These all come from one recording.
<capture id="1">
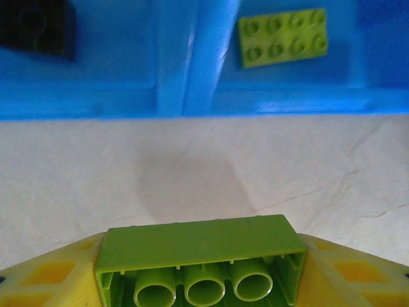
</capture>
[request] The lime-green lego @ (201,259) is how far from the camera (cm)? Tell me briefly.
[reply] I'd say 7.2 centimeters.
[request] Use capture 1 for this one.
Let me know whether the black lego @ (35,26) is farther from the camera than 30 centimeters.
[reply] No.
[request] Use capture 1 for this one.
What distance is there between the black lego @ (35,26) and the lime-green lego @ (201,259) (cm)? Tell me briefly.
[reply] The distance is about 14.6 centimeters.
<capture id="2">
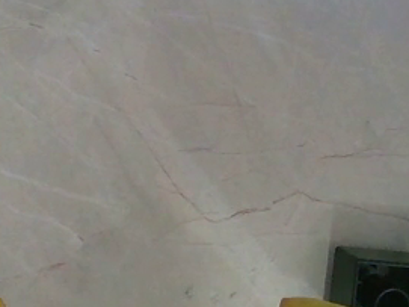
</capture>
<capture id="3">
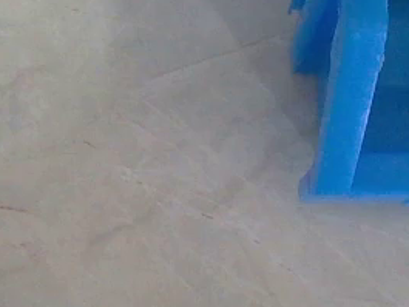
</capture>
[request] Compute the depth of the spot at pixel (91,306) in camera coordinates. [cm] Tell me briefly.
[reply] About 25.1 centimeters from the camera.
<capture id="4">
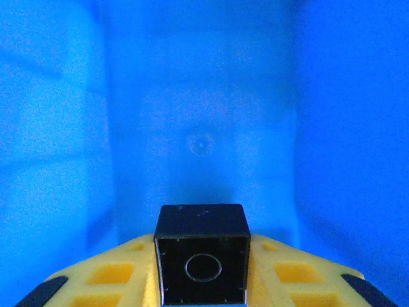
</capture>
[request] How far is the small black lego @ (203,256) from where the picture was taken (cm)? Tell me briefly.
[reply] 8.1 centimeters, roughly.
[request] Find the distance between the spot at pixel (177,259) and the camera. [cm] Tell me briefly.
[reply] It's 8.0 centimeters away.
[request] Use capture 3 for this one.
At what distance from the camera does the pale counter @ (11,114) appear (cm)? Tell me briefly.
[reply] Roughly 26.6 centimeters.
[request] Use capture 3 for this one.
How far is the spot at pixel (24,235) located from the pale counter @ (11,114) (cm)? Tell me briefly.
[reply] That's roughly 5.4 centimeters.
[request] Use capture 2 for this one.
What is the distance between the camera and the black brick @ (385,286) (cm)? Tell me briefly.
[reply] About 21.4 centimeters.
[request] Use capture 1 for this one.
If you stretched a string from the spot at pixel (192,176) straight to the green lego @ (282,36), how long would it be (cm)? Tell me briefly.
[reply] It comes to 11.8 centimeters.
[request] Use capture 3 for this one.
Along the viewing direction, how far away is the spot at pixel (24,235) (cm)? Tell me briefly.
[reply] Roughly 25.6 centimeters from the viewpoint.
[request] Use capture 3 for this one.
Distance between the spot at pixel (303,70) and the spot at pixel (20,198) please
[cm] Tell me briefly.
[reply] I'd say 13.4 centimeters.
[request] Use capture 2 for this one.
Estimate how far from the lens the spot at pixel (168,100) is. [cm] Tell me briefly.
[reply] Roughly 21.8 centimeters from the viewpoint.
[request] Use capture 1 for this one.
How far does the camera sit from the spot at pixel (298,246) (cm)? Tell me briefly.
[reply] Depth: 7.9 centimeters.
